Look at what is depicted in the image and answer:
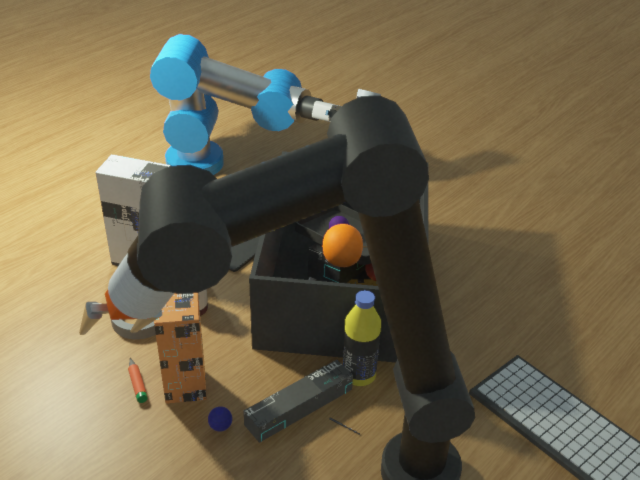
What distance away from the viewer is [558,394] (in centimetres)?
140.6

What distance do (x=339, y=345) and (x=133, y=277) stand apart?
2.094 feet

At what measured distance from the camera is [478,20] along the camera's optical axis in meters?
2.655

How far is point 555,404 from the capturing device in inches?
54.79

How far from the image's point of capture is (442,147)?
2.048m

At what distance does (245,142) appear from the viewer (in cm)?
204.5

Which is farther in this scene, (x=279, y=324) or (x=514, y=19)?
(x=514, y=19)

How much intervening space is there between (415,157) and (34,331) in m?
0.942

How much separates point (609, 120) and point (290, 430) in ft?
4.295

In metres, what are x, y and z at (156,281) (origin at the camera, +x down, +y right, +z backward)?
(0.042, -0.166, -0.841)

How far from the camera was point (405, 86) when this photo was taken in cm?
229.3

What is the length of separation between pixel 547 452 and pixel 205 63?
105.9cm

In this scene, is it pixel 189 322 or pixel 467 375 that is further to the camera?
pixel 467 375

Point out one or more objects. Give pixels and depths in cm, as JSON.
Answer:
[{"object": "bottle", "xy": [362, 340], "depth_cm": 136.4}]

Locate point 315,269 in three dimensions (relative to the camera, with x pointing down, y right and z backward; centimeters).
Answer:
(5.7, -0.9, -159.1)

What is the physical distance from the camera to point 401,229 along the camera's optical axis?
0.935 m

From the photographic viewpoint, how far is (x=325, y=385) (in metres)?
1.381

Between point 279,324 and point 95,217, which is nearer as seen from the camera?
point 279,324
